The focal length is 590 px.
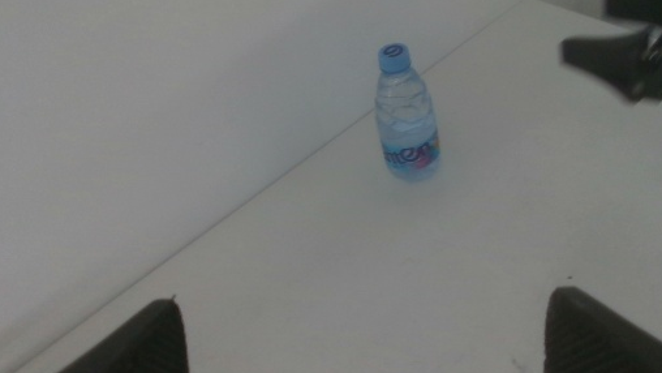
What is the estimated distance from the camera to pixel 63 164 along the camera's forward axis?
0.56 m

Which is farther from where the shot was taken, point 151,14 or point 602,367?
point 151,14

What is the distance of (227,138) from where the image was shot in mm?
669

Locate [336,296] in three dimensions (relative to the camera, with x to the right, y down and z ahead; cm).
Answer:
(0.6, 11.4, 60.7)

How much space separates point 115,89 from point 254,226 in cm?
22.9

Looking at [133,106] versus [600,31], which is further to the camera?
[600,31]

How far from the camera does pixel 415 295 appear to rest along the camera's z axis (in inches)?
22.97

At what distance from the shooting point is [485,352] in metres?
0.53

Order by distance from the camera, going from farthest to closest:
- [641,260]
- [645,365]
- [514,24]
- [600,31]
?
[514,24], [600,31], [641,260], [645,365]

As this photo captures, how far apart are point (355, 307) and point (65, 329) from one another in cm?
32.7

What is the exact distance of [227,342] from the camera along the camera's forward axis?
23.90 inches

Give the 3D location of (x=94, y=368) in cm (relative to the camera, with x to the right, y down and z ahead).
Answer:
(-3.5, 2.7, 8.8)

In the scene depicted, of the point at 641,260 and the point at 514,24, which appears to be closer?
the point at 641,260

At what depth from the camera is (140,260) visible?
681 millimetres

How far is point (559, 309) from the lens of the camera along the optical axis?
0.11m

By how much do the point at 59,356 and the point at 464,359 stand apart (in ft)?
1.42

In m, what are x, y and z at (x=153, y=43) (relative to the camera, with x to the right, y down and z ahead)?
(-0.165, -0.133, 0.558)

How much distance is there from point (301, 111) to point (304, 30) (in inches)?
3.99

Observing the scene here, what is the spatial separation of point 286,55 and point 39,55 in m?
0.25

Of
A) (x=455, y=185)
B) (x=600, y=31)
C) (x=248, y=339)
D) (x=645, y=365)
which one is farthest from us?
(x=600, y=31)

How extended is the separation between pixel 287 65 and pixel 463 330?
0.34m

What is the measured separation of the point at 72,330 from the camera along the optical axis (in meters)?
0.67

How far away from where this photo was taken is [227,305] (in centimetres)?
63.9
